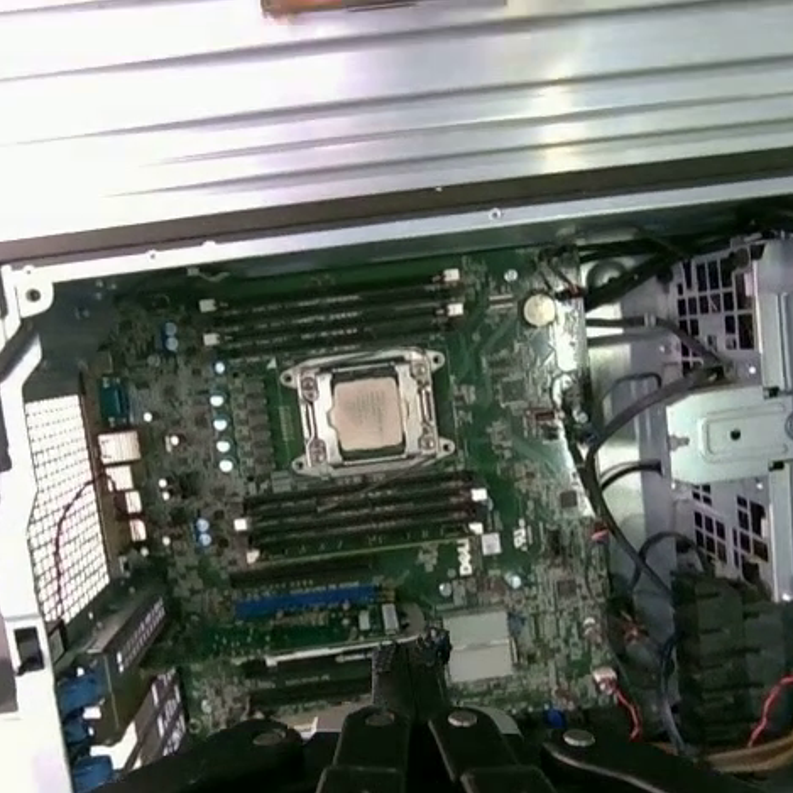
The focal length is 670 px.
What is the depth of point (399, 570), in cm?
43.6
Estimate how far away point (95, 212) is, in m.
0.425
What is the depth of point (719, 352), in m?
0.387
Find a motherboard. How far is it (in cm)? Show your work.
Position in the image: (340, 470)
Opposite edges: (118, 507), (575, 475)
Size in the image = √((575 - 118)² + (507 - 475)²) = 458 px
Physical size ≈ 28.9 cm
Depth = focal length × physical size / size in the image = 670 × 28.9 / 458 = 42.3 cm
